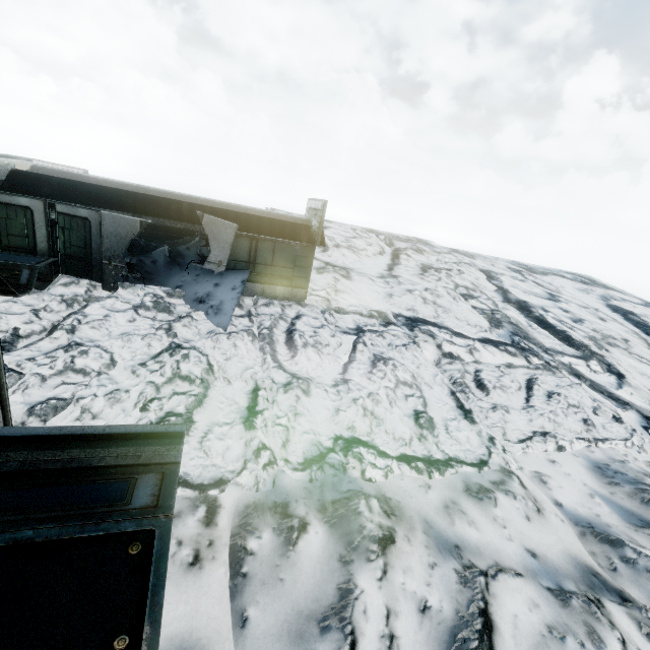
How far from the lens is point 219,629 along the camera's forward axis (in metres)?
4.42

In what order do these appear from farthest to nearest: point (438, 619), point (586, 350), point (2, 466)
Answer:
1. point (586, 350)
2. point (438, 619)
3. point (2, 466)

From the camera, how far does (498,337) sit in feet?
52.5

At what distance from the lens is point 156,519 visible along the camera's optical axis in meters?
2.03

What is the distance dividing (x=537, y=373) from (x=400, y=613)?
12025 millimetres

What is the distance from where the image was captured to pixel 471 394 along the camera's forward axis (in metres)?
10.9

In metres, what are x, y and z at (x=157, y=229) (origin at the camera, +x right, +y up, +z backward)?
(-7.69, 4.42, -14.95)

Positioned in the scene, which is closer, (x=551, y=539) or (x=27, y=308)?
(x=551, y=539)

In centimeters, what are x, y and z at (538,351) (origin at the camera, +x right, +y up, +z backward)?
(1008, -127, -1533)

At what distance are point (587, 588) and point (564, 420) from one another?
622 cm

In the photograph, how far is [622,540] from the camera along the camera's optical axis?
266 inches

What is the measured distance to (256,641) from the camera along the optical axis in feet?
14.3

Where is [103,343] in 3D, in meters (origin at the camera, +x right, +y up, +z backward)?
(-5.87, -0.50, -8.59)

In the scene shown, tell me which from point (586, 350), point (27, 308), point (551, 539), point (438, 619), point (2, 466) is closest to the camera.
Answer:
point (2, 466)

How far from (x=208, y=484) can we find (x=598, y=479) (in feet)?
33.0

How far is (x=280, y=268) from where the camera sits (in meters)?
13.2

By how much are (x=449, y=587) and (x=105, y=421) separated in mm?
7084

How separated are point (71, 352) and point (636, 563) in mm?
13081

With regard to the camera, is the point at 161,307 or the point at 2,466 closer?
the point at 2,466

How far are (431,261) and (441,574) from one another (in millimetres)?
23329

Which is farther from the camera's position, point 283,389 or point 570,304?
point 570,304

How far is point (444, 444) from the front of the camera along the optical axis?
8.74 m

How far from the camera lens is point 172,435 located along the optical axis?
2.71 m
